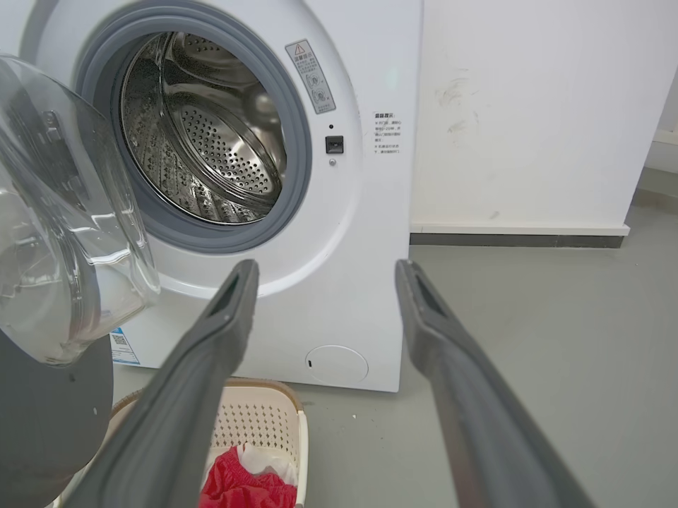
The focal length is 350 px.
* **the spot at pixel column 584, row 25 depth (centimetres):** 80.6
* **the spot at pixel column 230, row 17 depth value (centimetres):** 38.4
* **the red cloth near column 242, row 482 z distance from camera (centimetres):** 48.5
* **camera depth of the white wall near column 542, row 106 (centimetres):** 90.4
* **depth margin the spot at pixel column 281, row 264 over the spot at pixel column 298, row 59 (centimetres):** 15.3
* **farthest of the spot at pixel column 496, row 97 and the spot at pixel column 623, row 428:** spot at pixel column 496, row 97
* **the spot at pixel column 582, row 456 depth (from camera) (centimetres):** 57.4
